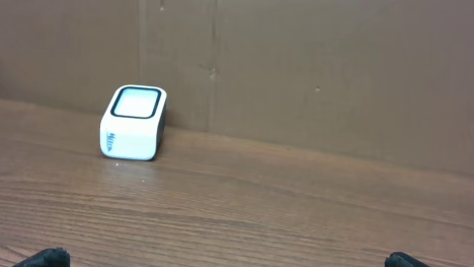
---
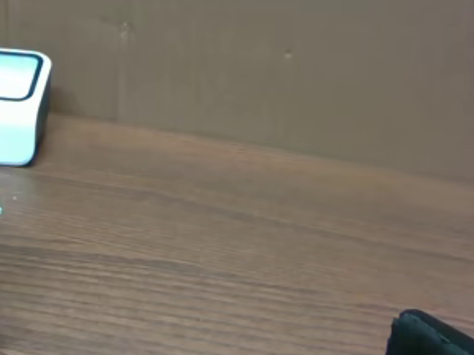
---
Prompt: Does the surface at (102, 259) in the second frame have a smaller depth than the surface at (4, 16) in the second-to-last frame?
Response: Yes.

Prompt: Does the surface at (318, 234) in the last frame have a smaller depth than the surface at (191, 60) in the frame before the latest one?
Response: Yes.

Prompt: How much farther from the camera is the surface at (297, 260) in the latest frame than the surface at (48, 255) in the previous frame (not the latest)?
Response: 35.6 centimeters.

